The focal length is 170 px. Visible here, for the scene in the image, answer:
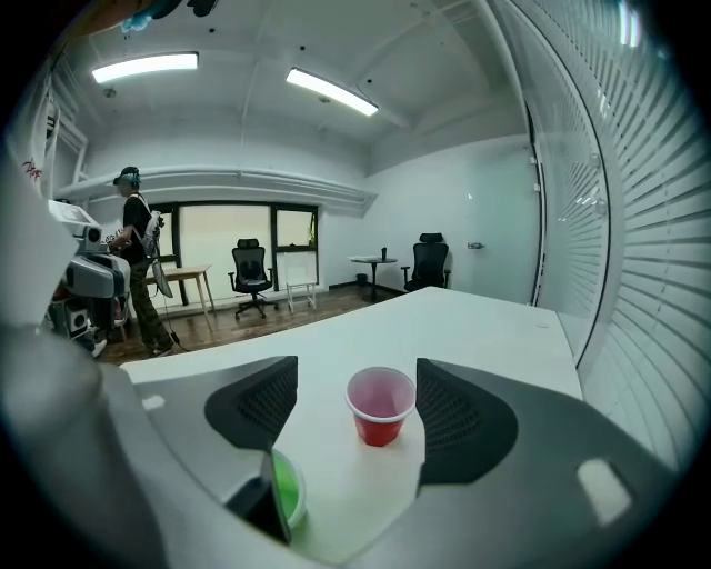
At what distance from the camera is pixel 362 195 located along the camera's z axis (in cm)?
341.5

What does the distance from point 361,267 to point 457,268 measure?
235.7cm

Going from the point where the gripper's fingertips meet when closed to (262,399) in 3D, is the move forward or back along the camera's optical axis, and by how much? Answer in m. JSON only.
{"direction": "back", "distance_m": 0.058}

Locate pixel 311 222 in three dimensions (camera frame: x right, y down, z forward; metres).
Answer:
(-0.984, -1.251, 3.620)

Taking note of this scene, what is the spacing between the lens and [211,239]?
246.4cm

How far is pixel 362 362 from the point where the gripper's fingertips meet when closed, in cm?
24.8

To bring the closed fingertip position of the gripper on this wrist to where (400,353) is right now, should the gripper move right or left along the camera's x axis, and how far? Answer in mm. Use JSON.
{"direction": "right", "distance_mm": 107}

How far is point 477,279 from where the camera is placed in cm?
211.7

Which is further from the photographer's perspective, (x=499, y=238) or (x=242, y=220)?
(x=242, y=220)

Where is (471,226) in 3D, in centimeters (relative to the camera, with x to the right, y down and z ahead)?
(166.9, -75.0, 208.2)

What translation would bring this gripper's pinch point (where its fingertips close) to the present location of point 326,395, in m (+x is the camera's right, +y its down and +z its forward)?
(-0.041, 0.138, 0.134)

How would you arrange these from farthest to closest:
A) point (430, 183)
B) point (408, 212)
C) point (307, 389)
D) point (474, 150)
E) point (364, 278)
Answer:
1. point (364, 278)
2. point (408, 212)
3. point (430, 183)
4. point (474, 150)
5. point (307, 389)

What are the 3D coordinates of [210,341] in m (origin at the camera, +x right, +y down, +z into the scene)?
(-1.705, 0.747, 1.549)

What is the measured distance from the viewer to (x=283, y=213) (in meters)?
3.200

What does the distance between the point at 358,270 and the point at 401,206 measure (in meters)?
1.863

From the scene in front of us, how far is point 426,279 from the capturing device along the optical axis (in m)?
2.480

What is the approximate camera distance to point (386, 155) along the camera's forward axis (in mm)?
3142

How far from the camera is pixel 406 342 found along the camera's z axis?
39.0 cm

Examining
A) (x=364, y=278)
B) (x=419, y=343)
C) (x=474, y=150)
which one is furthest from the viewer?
(x=364, y=278)

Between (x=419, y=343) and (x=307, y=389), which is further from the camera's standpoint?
(x=419, y=343)

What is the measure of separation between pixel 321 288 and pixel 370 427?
12.150ft

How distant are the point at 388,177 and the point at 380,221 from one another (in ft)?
3.164

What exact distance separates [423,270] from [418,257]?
0.765 ft

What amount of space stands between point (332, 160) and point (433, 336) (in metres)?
3.865

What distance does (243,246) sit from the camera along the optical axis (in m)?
2.549

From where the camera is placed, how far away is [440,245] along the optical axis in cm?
236.3
